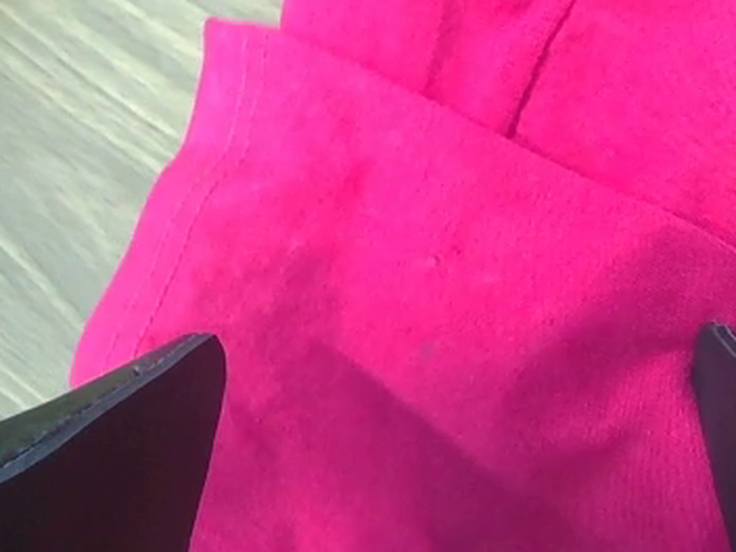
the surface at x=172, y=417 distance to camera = 13.1 cm
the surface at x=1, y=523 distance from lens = 8.9 cm
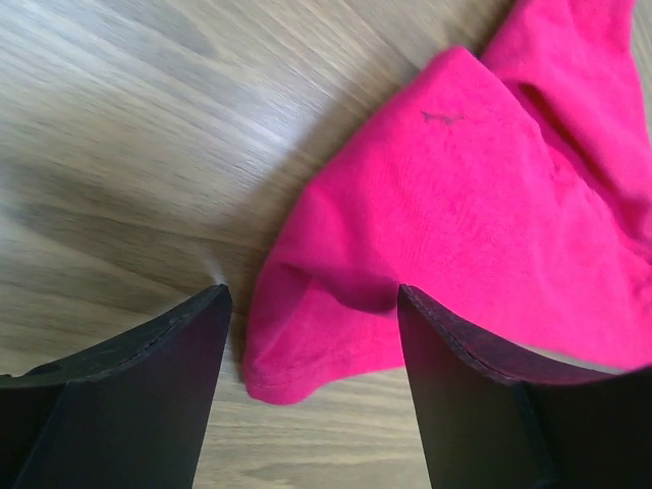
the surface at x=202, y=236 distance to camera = 14.6 cm
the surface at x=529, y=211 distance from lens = 19.7 cm
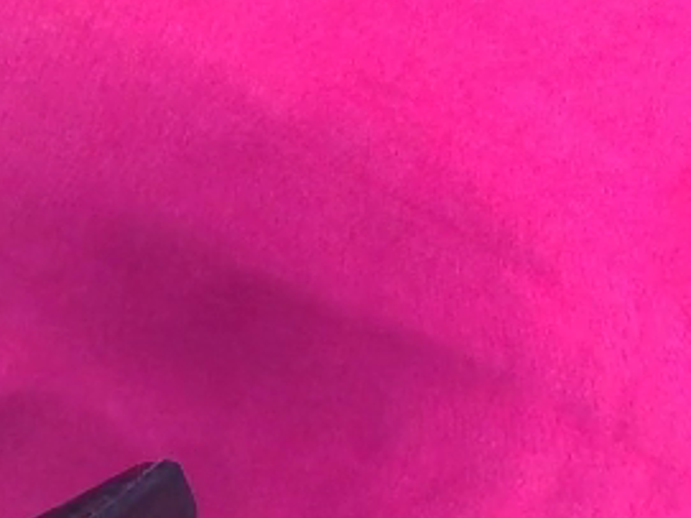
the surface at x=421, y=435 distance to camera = 18.7 cm
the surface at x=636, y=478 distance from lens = 19.6 cm
